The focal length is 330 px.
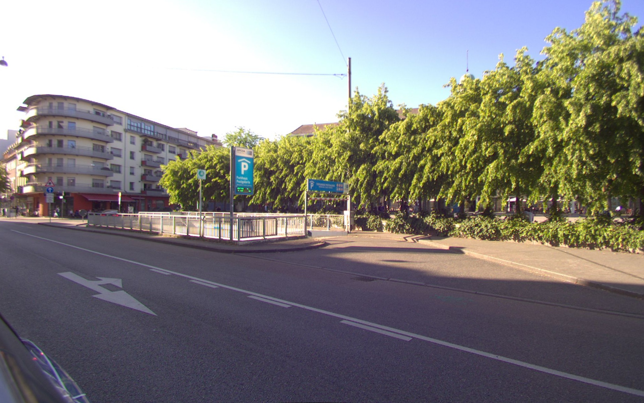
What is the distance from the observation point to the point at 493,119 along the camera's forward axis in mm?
13463

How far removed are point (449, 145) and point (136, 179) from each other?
6264cm

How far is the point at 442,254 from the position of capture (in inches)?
442

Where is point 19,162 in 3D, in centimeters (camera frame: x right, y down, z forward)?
(-5167, -637, 5808)

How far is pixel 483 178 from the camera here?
13.8 m

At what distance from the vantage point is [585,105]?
33.8 feet

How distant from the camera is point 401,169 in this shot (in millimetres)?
17149

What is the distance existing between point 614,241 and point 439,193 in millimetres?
6665

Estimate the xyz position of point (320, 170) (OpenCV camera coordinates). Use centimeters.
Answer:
(22, -211, 2400)

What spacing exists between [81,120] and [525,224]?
199ft

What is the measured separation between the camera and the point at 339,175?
21.1 meters

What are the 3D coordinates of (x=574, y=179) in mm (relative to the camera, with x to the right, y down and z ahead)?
(8579, -668, 11146)

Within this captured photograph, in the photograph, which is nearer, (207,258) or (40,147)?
(207,258)

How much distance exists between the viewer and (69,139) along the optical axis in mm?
52008

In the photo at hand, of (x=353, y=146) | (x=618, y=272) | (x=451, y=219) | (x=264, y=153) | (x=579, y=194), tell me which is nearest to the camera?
(x=618, y=272)

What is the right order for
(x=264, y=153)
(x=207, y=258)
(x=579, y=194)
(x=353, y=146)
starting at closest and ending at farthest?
(x=207, y=258) < (x=579, y=194) < (x=353, y=146) < (x=264, y=153)

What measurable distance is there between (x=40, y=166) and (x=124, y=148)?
12.5m

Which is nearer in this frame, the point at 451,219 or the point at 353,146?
the point at 451,219

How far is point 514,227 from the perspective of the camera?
13.4m

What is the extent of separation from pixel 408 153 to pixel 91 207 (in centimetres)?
5611

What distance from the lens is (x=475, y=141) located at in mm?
13853

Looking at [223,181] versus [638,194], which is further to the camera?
[223,181]

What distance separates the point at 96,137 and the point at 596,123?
62513 mm
